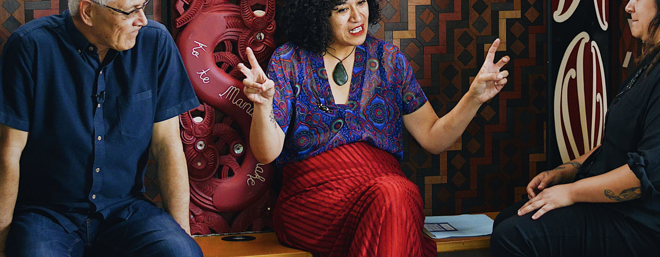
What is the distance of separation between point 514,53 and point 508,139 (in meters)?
0.45

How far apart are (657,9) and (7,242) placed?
2574 mm

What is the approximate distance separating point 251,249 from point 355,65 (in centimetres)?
96

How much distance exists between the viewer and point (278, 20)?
3.43 meters

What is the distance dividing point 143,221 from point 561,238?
1614 millimetres

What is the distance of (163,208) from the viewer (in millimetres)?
3084

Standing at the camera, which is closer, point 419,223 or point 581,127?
point 419,223

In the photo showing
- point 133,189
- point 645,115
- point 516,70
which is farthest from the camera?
point 516,70

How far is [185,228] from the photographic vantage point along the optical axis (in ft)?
9.94

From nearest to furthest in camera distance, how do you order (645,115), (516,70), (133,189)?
(645,115), (133,189), (516,70)

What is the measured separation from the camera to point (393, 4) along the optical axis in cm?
355

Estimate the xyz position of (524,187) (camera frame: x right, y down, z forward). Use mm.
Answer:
(1036, 313, 3757)

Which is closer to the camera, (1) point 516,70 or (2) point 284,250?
(2) point 284,250

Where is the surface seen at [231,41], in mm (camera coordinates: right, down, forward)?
(-470, -412, 3387)

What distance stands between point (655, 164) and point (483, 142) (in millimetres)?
1333

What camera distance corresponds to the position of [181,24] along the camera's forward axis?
3298mm

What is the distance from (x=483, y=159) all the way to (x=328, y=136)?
968mm

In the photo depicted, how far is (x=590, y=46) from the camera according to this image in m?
3.49

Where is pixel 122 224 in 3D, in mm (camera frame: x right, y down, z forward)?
(-823, 382, 2865)

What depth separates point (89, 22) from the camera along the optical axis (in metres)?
2.75

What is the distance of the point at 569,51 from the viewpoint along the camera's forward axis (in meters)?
3.56

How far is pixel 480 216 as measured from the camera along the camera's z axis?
3590mm

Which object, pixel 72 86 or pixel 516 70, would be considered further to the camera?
pixel 516 70
